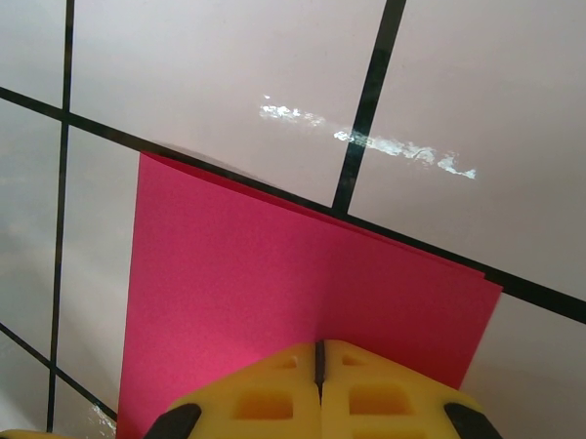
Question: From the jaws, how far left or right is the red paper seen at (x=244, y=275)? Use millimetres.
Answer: left 20

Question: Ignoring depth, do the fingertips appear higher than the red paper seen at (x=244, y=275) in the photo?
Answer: no

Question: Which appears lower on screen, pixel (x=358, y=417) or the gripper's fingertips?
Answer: pixel (x=358, y=417)

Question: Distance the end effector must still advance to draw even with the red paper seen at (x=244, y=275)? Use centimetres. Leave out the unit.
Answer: 1.5

